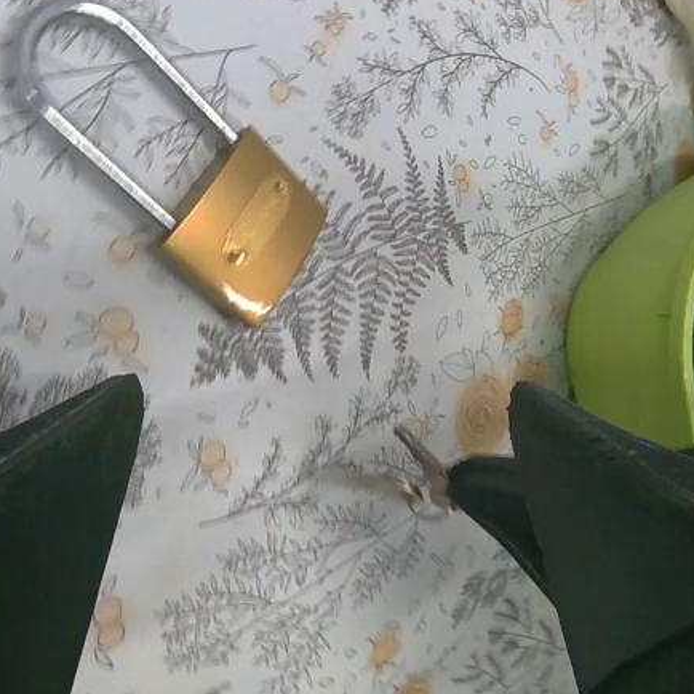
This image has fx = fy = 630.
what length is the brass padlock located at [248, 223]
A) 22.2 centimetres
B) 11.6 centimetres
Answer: B)
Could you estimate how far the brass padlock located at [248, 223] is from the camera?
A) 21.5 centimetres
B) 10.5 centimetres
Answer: A)
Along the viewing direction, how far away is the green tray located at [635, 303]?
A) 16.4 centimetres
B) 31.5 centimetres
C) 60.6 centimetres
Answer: B)
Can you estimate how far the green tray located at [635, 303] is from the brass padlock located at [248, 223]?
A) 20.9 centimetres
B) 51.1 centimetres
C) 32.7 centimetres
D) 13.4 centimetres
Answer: A)
